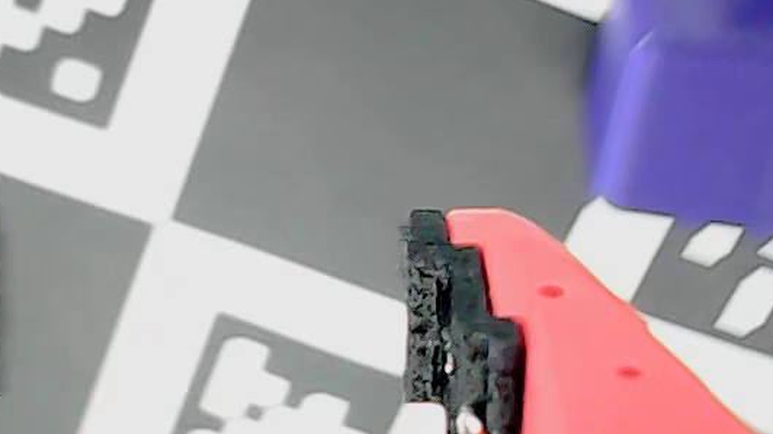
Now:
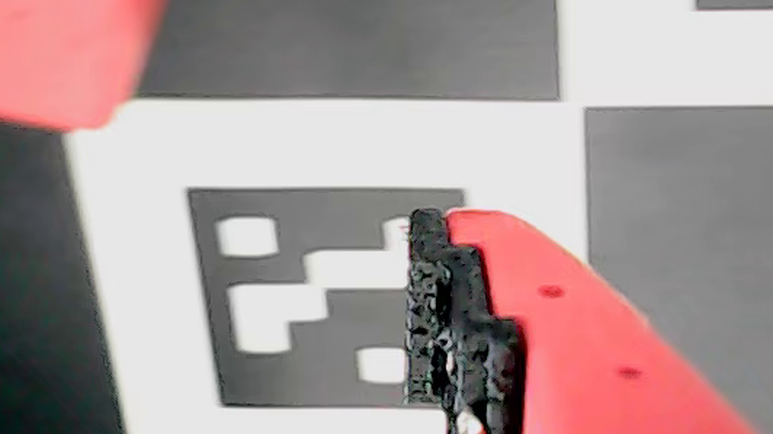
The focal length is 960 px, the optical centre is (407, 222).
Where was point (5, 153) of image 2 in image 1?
out of view
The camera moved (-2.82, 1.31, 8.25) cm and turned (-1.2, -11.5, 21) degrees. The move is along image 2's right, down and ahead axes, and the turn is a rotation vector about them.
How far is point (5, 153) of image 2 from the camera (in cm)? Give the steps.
Match in image 1: out of view, so can't triangulate
Depth by eye ~ 21.0 cm
